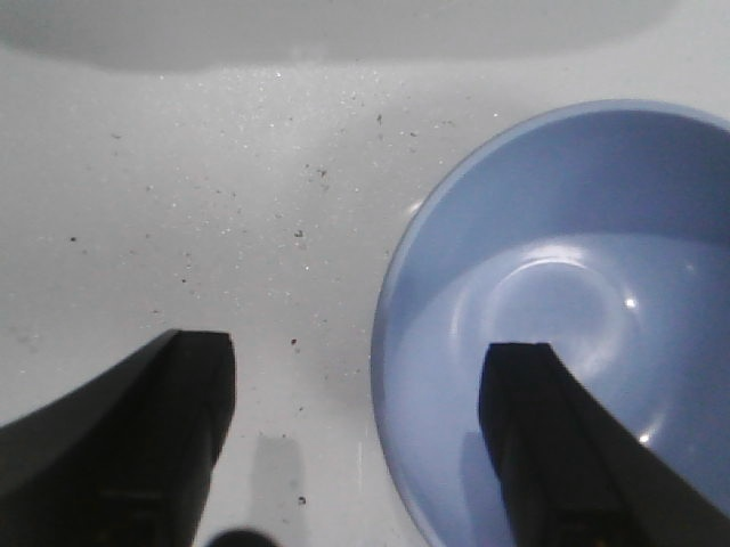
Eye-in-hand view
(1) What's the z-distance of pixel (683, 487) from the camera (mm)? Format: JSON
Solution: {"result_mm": 73}
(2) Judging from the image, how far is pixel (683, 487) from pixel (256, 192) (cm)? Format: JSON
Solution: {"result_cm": 15.3}
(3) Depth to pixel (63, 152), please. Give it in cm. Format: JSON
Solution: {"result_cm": 19.1}
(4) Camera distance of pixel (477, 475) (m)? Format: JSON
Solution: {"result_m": 0.165}
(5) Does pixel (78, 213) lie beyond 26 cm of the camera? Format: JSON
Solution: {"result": false}
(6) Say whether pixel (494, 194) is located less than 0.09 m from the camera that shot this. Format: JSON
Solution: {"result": false}
